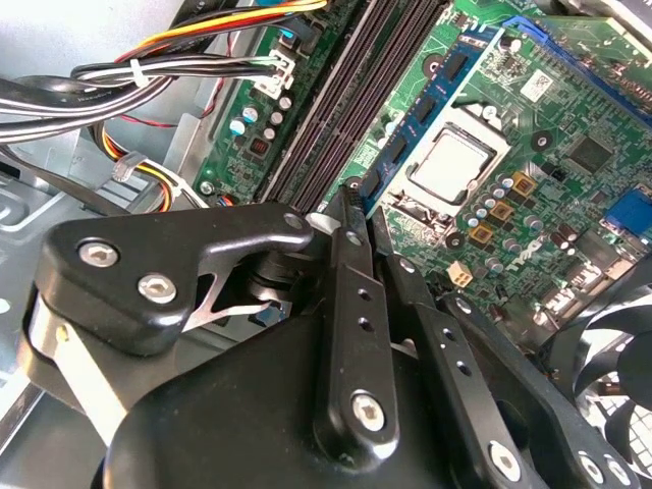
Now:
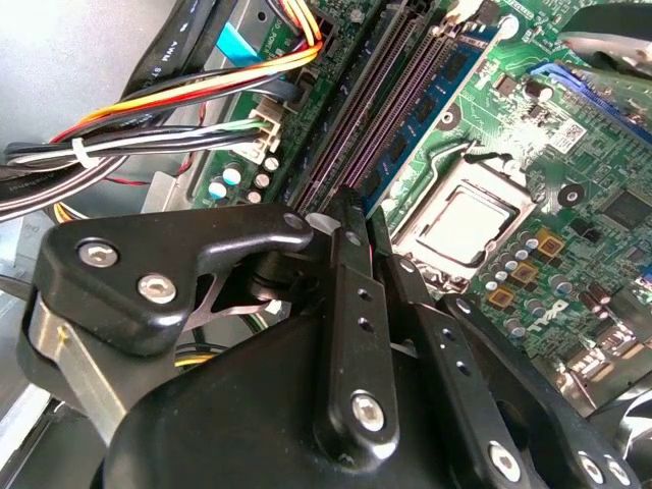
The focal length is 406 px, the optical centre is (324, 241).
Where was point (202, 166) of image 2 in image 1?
[224, 107]
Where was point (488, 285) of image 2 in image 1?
[470, 222]
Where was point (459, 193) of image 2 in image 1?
[445, 134]
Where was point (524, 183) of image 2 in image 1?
[500, 128]
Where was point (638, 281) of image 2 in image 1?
[601, 223]
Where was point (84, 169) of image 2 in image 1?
[137, 88]
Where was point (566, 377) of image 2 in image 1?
[541, 315]
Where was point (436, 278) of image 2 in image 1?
[425, 215]
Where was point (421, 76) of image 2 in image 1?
[412, 29]
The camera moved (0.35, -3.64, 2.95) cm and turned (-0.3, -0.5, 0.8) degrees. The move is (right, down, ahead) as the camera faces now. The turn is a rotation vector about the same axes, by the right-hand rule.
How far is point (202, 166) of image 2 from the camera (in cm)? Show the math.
Same point in image 1: (224, 107)
Lens distortion: small
With the camera's turn undone = (224, 107) rotated by (0.3, 0.5, -0.8) degrees = (226, 106)
Parallax in y = 106 − 166 = -60 px
Pixels from centre = 106 − 241 = -135 px
Depth = (focal length × move down − pixels from centre × move ahead) ÷ parallax = (406 × (-3.64) − (-135) × 2.95) ÷ (-60) = (-1477.84 − (-398.25)) ÷ (-60) = -1079.59 ÷ (-60) = 18.0 cm
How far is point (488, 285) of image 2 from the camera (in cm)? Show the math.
Same point in image 1: (470, 222)
Lens distortion: small
With the camera's turn undone = (470, 222) rotated by (0.3, 0.5, -0.8) degrees = (474, 218)
Parallax in y = 218 − 285 = -67 px
Pixels from centre = 218 − 241 = -23 px
Depth = (focal length × move down − pixels from centre × move ahead) ÷ parallax = (406 × (-3.64) − (-23) × 2.95) ÷ (-67) = (-1477.84 − (-67.85)) ÷ (-67) = -1409.99 ÷ (-67) = 21.0 cm
